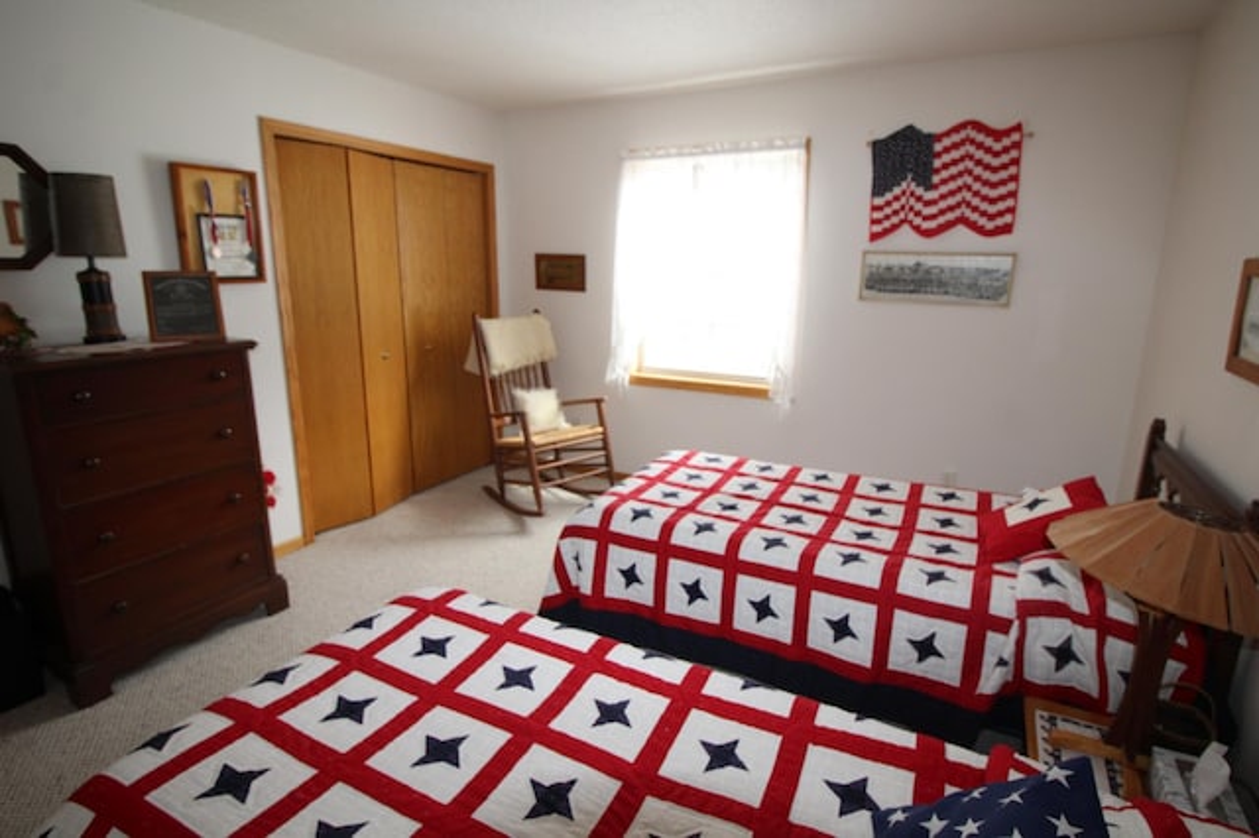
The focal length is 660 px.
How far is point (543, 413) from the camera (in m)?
4.055
